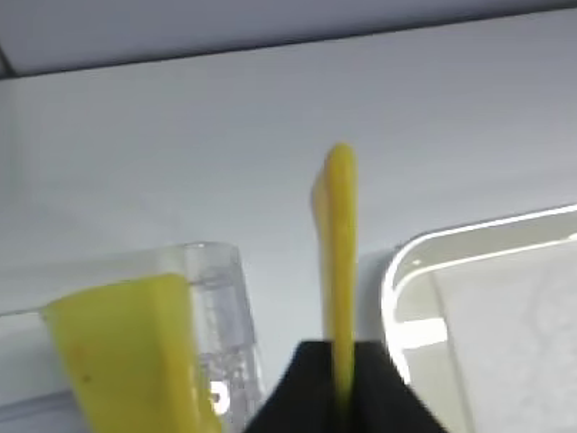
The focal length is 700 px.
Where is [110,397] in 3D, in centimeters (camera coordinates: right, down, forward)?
(-5.2, 5.3, 20.8)

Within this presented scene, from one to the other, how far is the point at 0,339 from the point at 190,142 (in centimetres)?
11.4

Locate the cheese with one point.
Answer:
[336,242]

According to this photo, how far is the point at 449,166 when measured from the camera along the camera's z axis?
0.330 m

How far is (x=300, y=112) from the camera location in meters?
0.330

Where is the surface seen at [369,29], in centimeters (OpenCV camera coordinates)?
(4.0, -9.3, 35.0)

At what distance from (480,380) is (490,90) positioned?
14.1 cm

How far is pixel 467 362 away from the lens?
30.5 centimetres

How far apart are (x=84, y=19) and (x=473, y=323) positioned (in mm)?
212

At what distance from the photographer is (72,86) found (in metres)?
0.324

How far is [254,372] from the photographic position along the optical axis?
29.6cm

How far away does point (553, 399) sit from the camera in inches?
11.96

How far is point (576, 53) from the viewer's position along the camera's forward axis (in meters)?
0.352

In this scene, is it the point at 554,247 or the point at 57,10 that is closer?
the point at 57,10

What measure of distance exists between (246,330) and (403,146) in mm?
114

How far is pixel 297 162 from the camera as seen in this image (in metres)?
0.324

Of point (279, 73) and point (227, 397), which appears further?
point (279, 73)

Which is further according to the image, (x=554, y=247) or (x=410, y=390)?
(x=554, y=247)
